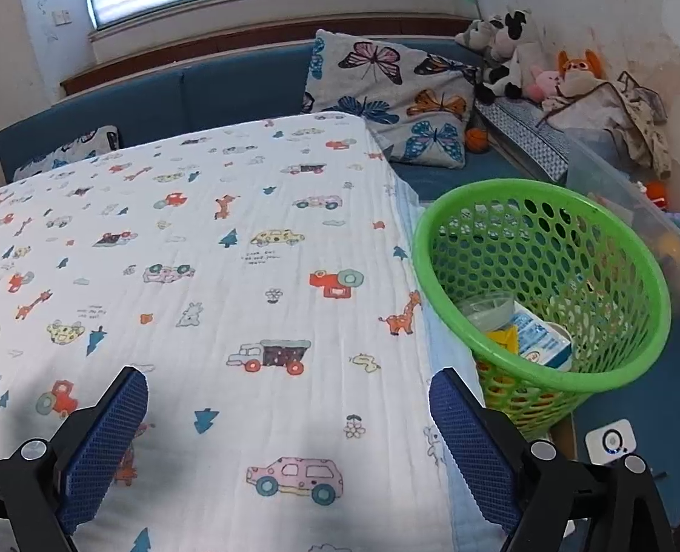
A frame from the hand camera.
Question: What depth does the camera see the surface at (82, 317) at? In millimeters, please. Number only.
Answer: 280

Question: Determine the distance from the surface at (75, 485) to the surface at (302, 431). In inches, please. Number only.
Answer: 6.4

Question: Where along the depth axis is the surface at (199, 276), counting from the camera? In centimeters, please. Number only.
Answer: 31.5

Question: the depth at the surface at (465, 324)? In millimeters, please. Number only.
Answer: 256

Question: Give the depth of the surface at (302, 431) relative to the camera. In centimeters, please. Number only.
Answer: 20.7

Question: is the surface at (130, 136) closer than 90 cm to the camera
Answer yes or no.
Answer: no

